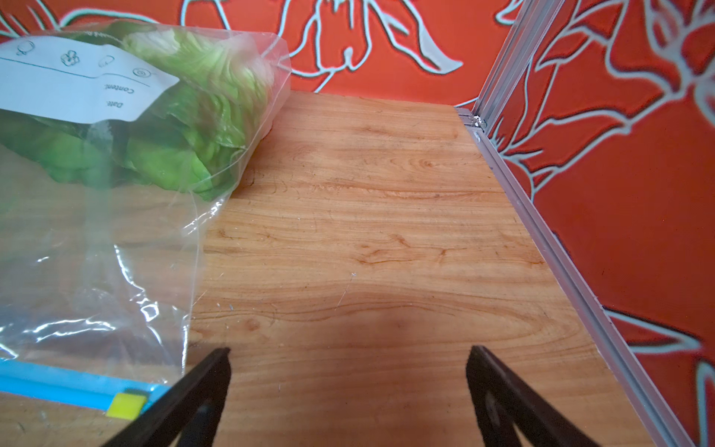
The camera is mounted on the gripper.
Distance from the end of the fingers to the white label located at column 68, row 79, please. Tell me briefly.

Around 24.1 cm, I'd say.

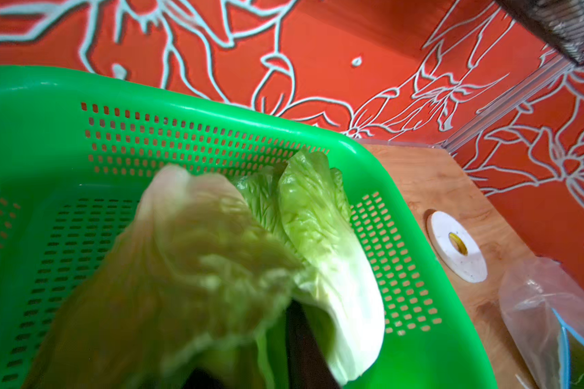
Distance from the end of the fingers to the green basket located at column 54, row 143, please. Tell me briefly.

Around 20.0 cm, I'd say.

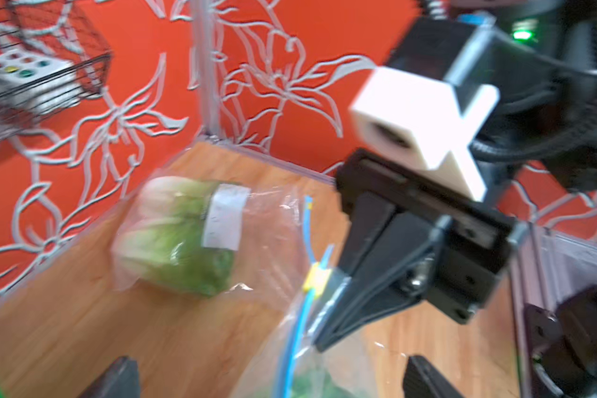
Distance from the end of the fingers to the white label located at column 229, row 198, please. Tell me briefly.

Around 43.6 cm, I'd say.

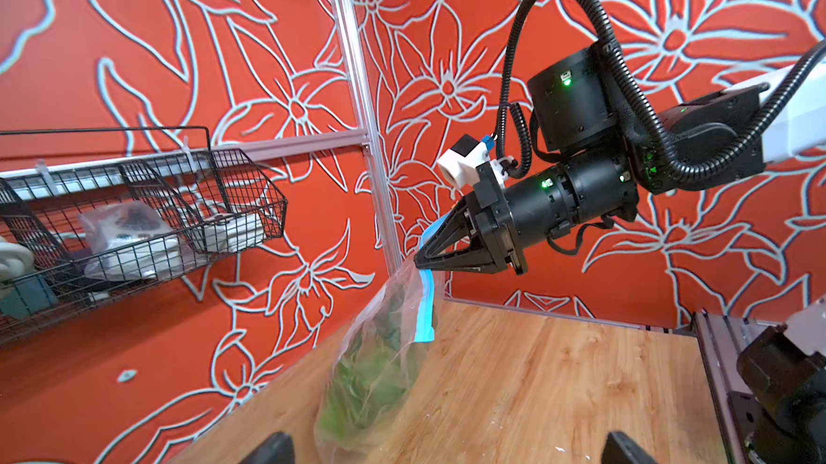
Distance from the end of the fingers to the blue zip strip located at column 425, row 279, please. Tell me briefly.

Around 17.7 cm, I'd say.

